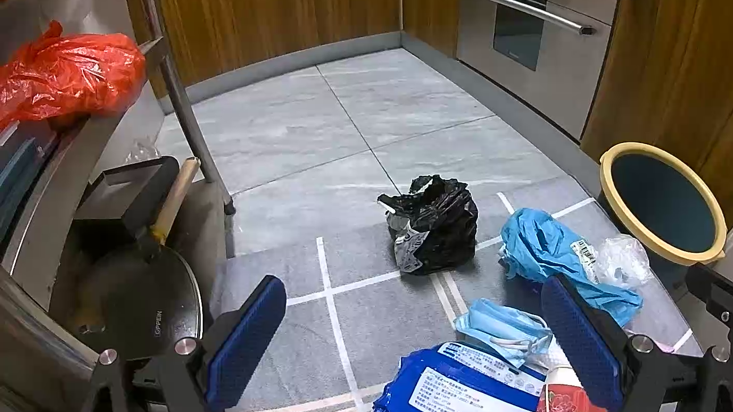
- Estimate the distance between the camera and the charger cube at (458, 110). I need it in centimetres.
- Not found
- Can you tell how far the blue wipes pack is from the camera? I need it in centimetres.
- Around 19.5 centimetres
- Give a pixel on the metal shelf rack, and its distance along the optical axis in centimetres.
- (177, 80), 45.8 centimetres
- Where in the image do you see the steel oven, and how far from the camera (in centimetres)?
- (539, 2), 64.6 centimetres
